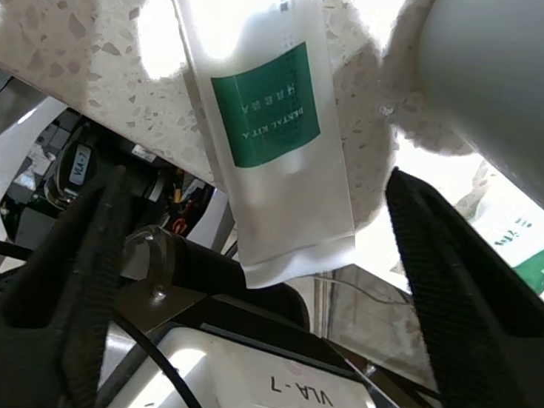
Set the gripper width for the green label: how wide is it? A rough figure will do. 26 mm
what is distance of the green label to the camera
A rough figure will do. 128 mm
